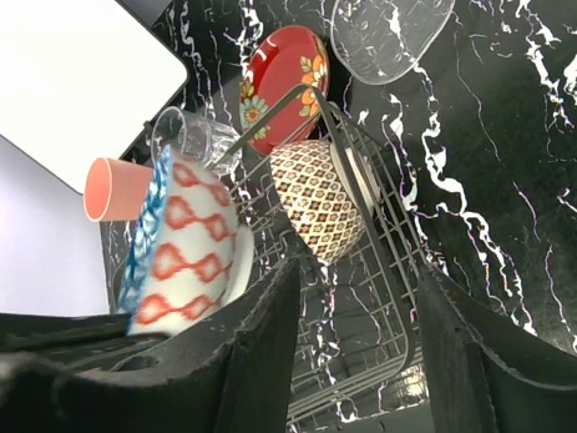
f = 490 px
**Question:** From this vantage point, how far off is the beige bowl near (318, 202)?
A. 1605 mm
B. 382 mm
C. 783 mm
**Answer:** B

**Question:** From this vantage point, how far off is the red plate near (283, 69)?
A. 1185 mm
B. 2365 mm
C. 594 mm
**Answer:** C

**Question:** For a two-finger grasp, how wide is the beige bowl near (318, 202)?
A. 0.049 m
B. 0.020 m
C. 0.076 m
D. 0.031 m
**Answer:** A

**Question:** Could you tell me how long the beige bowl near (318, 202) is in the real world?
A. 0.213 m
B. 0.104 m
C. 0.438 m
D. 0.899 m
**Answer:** B

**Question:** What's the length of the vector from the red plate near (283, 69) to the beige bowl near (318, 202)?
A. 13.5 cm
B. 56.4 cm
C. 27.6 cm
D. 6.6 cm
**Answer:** C

